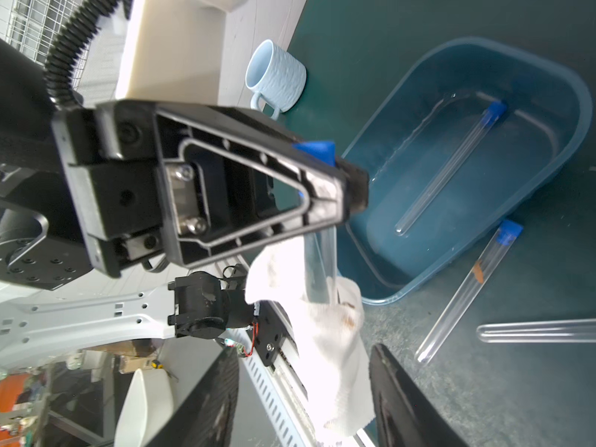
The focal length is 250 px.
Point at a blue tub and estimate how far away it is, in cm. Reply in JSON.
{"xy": [474, 72], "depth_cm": 25.9}
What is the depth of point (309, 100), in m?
0.493
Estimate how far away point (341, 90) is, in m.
0.436
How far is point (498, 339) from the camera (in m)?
0.223
